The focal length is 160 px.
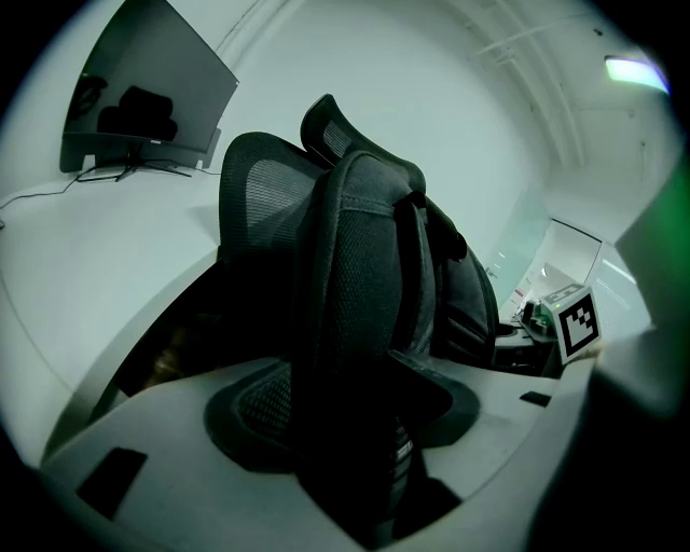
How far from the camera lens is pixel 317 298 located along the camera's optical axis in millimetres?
77

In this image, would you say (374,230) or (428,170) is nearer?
(374,230)

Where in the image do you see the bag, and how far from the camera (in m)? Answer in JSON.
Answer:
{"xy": [367, 290], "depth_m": 0.087}

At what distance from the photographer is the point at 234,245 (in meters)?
0.187

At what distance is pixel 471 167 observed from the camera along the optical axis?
4.175 feet

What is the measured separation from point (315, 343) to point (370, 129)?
4.877 ft

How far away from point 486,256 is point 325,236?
8.804 ft

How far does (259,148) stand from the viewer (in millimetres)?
195

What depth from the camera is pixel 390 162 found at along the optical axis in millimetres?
386

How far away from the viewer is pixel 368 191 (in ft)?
0.319

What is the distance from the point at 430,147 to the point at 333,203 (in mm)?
1699

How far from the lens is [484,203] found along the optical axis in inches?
58.83

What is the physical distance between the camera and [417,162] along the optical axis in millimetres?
1182

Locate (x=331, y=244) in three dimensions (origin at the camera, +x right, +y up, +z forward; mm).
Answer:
(-7, 16, 81)

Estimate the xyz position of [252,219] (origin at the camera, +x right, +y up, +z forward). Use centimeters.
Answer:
(-12.9, 7.8, 20.1)

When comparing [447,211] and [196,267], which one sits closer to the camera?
[196,267]

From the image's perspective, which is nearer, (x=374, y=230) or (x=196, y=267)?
(x=374, y=230)

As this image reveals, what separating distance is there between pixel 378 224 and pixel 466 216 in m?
2.051
